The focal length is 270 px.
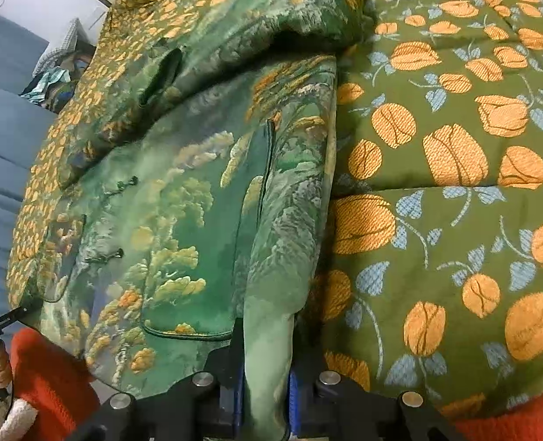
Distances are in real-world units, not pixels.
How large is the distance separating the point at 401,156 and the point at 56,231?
0.519 metres

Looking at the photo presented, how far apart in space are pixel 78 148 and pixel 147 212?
12.15 inches

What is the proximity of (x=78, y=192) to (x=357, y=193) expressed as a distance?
1.454 feet

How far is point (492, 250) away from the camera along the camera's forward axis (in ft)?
0.369

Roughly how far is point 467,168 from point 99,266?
14.33 inches

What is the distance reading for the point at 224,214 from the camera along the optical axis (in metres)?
0.193

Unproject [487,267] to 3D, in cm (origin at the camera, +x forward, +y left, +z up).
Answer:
(11.0, -11.8, -2.1)

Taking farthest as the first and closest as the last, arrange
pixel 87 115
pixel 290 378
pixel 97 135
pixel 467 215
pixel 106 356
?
pixel 87 115, pixel 97 135, pixel 106 356, pixel 467 215, pixel 290 378

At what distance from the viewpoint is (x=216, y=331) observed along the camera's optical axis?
0.508 ft

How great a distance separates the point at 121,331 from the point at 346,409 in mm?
224

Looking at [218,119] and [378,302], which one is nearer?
[378,302]

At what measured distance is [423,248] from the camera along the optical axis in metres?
0.134

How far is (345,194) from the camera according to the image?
17.6 cm

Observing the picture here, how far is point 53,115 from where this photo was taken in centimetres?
144.5

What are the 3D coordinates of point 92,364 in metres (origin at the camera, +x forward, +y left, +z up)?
(0.207, 0.189, -0.144)

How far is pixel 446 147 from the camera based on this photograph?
0.161 metres

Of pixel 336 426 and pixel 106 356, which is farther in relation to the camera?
pixel 106 356

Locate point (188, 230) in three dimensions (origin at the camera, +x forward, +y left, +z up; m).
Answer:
(0.206, 0.065, -0.007)

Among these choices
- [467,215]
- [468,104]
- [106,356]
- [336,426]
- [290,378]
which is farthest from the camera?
[106,356]

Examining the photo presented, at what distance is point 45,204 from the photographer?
1.852 ft

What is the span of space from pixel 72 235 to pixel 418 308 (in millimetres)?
434

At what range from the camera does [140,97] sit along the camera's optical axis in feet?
1.034

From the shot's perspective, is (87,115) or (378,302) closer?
(378,302)
